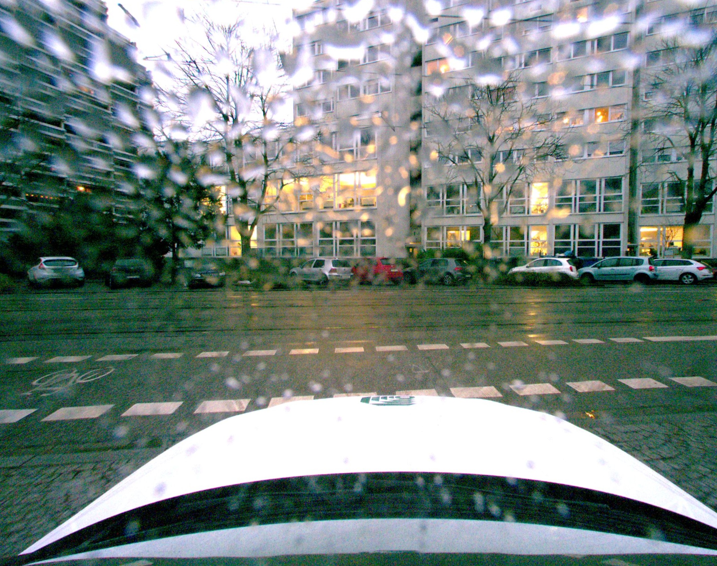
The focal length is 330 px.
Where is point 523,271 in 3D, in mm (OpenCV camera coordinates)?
(8916, -622, 17335)

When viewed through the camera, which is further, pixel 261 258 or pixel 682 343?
pixel 261 258

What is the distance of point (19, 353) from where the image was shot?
232 inches

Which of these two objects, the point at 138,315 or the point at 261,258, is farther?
the point at 261,258

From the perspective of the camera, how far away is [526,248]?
28488mm

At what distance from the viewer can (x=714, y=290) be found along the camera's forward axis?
43.1 ft

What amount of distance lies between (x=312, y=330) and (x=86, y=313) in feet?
22.0

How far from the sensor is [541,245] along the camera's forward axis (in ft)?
92.1

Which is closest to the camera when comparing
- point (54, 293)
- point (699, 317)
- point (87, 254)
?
point (699, 317)

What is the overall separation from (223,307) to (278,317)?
274 cm

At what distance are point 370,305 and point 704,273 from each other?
755 inches

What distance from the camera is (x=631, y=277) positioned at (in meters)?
17.2

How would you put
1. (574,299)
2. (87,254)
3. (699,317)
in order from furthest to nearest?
(87,254), (574,299), (699,317)

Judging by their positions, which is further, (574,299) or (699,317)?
(574,299)

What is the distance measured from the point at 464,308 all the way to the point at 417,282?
9903 millimetres

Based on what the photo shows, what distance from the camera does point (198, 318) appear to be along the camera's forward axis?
27.7 ft

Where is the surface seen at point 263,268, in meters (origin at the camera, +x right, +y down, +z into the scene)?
(-7.52, -1.18, 27.49)

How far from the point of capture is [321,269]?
17247 mm

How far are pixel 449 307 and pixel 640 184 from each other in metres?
30.3

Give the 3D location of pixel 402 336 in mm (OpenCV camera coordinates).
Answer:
(845, 979, 6227)

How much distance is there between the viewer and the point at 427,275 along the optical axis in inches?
704

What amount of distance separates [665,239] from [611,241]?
6.31 meters

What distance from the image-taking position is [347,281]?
17123 millimetres
